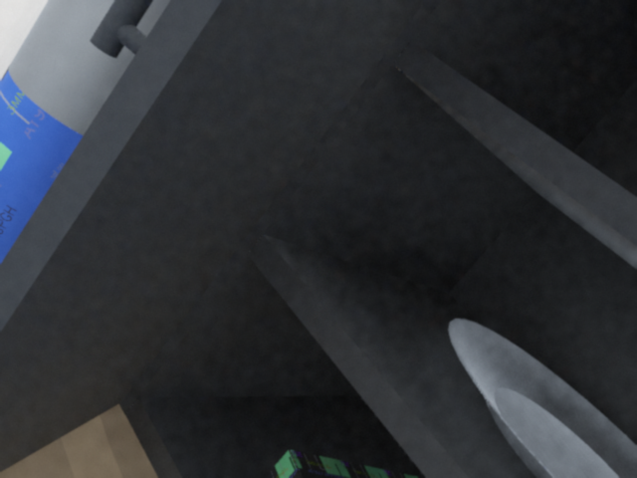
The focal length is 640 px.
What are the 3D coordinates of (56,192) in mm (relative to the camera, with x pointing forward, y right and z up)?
(210, -86, 15)

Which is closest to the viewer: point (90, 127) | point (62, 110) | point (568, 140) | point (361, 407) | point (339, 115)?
point (90, 127)

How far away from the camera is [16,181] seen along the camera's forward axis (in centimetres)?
34.5

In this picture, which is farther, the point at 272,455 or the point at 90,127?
the point at 272,455

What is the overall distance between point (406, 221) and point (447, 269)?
120 millimetres

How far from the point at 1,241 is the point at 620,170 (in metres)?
0.49

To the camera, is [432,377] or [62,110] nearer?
[62,110]

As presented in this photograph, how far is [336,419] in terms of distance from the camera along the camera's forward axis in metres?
0.58

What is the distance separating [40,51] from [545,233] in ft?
1.45

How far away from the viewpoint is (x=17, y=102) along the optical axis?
337 mm

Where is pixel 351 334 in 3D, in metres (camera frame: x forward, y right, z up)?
(0.348, 0.018, -0.052)

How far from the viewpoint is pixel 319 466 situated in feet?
1.50

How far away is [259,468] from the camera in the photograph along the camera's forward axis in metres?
0.45

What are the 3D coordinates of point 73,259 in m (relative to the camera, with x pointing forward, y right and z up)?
(0.227, -0.088, -0.007)

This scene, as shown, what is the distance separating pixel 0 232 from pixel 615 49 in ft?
1.51

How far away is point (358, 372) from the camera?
1.097ft

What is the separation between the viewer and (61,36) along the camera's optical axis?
0.33 m

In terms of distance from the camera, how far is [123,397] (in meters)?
0.43

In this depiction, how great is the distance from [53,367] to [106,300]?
0.04m

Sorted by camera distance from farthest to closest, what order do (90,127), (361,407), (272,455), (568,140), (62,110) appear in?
(361,407) → (568,140) → (272,455) → (62,110) → (90,127)

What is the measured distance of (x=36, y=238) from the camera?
0.21 metres

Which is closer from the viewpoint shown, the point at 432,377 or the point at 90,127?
the point at 90,127

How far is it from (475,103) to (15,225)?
0.847 ft
